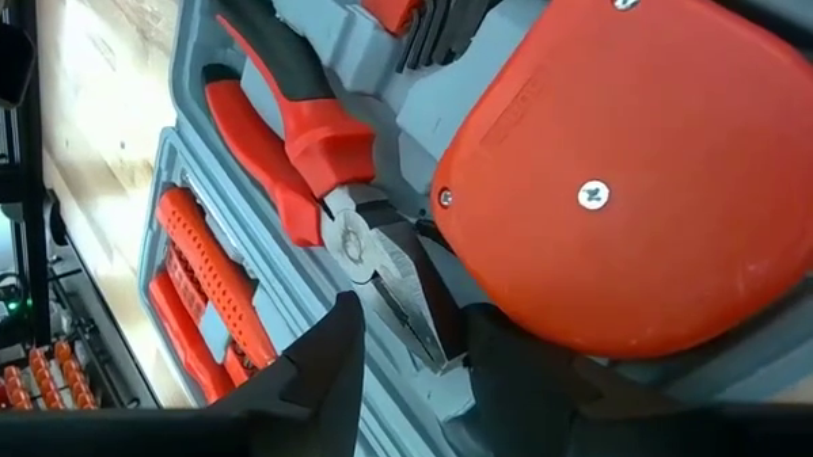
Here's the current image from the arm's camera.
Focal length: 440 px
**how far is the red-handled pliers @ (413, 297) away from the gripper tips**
0.5 inches.

